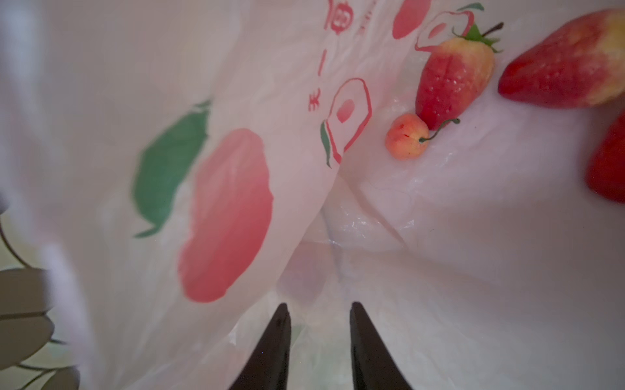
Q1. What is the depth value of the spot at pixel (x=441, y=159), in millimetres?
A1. I'd estimate 207 millimetres.

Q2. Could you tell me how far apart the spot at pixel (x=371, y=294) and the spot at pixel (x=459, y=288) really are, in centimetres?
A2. The distance is about 7.5 centimetres.

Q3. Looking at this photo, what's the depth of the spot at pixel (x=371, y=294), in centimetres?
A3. Close to 21.2 centimetres.

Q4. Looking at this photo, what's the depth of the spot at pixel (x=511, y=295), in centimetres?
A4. The depth is 15.6 centimetres.

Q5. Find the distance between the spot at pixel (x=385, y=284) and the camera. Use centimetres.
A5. That's 20.7 centimetres.

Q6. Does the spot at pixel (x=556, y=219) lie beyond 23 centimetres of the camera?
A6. no

